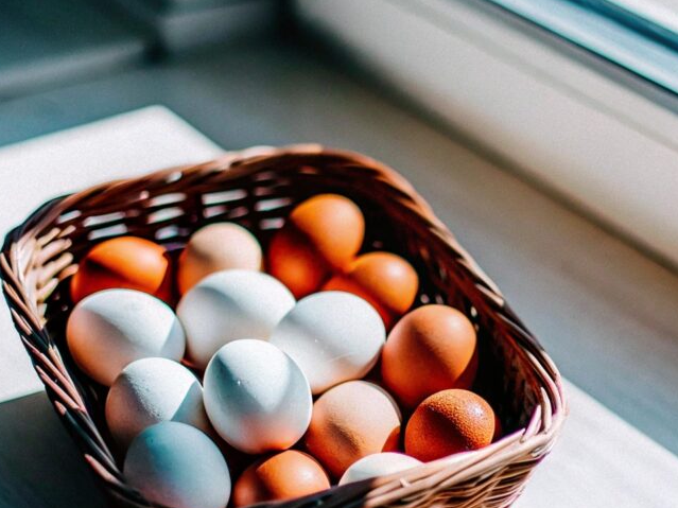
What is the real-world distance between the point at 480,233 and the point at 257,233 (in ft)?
0.72

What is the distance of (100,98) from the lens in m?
1.16

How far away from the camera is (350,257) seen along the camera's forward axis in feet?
2.70

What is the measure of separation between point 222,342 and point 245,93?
18.9 inches

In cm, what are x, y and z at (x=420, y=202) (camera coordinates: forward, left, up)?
(82, -6, 4)

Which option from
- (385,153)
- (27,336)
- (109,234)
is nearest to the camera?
(27,336)

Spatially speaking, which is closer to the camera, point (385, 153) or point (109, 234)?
point (109, 234)

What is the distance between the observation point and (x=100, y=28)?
1239 millimetres

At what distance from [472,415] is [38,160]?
571 millimetres

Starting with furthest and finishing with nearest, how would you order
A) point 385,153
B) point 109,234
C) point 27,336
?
point 385,153 → point 109,234 → point 27,336

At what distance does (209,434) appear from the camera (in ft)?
2.26

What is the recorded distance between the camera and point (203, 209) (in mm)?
871

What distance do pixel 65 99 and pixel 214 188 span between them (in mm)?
367

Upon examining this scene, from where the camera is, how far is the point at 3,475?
76cm

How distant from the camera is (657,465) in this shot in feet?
2.51

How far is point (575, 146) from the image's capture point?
994mm

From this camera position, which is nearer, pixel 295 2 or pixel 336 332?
pixel 336 332

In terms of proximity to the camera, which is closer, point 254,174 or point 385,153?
point 254,174

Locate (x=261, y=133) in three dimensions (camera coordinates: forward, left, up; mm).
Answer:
(1109, 77, 120)

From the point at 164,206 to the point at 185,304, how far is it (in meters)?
0.11

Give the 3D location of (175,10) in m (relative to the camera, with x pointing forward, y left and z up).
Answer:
(1.22, 0.18, 0.27)

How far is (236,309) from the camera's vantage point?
0.75m

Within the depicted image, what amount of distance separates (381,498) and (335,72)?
0.74 m
